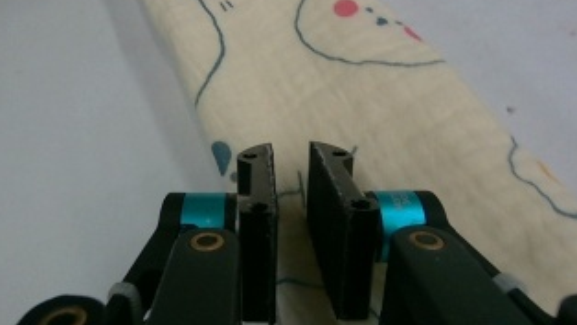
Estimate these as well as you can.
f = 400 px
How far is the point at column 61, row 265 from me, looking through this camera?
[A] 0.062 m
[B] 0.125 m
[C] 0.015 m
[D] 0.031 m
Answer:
[B]
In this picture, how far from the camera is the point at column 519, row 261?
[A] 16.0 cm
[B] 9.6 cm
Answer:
[B]
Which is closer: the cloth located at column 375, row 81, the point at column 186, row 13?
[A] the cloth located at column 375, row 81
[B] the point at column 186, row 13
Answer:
[A]
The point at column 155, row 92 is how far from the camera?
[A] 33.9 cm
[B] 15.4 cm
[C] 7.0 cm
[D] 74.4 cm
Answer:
[B]
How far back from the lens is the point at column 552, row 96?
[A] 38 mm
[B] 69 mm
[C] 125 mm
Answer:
[C]
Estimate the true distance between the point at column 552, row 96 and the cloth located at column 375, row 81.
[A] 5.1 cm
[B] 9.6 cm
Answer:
[A]
